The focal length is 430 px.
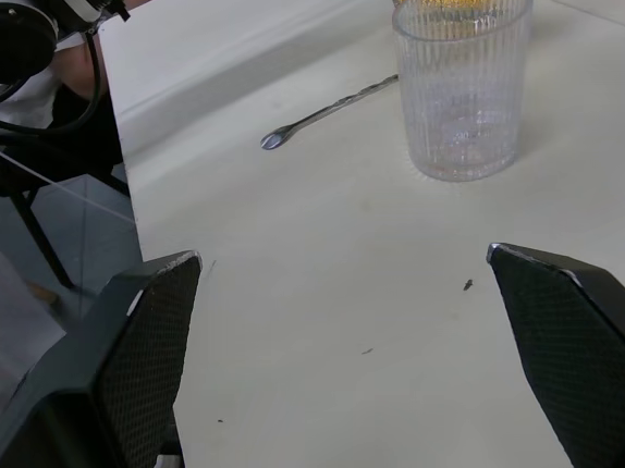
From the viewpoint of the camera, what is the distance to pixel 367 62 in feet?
1.259

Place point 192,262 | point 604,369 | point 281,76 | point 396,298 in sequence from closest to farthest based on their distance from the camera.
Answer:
1. point 604,369
2. point 192,262
3. point 396,298
4. point 281,76

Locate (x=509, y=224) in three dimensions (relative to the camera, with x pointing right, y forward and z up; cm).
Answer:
(11.1, 24.5, 0.5)

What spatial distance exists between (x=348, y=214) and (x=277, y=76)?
7.73 inches

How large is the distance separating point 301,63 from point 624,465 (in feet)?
1.323

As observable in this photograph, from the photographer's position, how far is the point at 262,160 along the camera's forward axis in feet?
1.092

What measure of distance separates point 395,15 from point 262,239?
154 millimetres

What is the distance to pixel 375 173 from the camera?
296mm

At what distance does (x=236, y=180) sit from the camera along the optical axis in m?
0.326

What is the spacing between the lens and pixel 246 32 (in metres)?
0.483

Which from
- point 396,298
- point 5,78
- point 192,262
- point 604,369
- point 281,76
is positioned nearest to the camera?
point 604,369

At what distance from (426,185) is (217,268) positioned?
0.475ft

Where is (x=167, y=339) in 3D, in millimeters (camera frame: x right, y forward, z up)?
(-28, 81, -20)

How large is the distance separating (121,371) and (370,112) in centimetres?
30.7

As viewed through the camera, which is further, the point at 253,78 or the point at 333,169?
the point at 253,78

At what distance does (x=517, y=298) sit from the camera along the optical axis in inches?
3.64

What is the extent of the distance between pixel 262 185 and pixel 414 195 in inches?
4.31

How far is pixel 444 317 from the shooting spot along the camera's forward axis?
0.719ft

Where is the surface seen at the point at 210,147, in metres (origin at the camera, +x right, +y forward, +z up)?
(-0.087, 0.362, 0.073)

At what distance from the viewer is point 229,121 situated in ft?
1.243

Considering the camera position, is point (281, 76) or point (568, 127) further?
point (281, 76)

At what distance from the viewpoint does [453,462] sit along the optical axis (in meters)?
0.171

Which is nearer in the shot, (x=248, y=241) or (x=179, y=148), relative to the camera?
(x=248, y=241)
